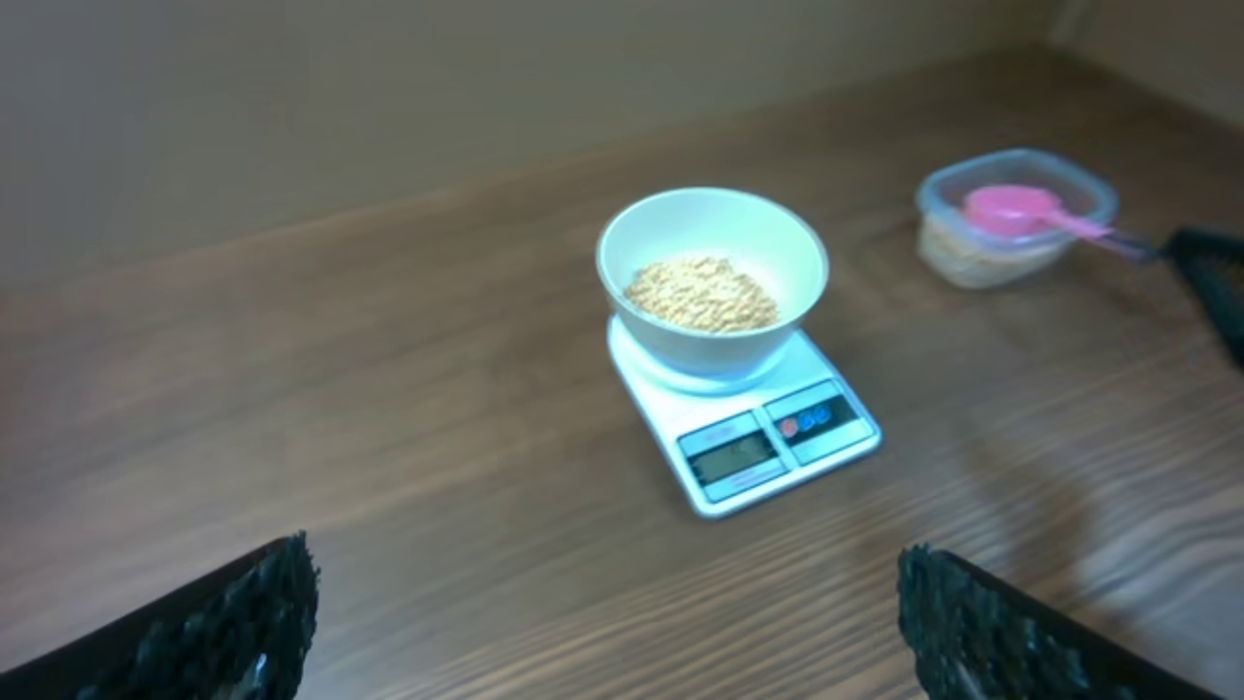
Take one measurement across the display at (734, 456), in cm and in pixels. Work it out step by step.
Physical size ≈ 5.9 cm
Endpoints: (694, 473), (768, 443)
Size in the image = √((768 − 694)² + (473 − 443)²) = 80 px
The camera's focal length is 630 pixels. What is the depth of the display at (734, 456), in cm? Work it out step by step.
Depth = focal length × physical size / size in the image = 630 × 5.9 / 80 = 46.5 cm
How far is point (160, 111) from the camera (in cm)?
54.6
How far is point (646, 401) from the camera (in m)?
0.48
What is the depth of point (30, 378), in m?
0.53
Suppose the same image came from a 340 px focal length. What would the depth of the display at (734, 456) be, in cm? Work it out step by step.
Depth = focal length × physical size / size in the image = 340 × 5.9 / 80 = 25.1 cm
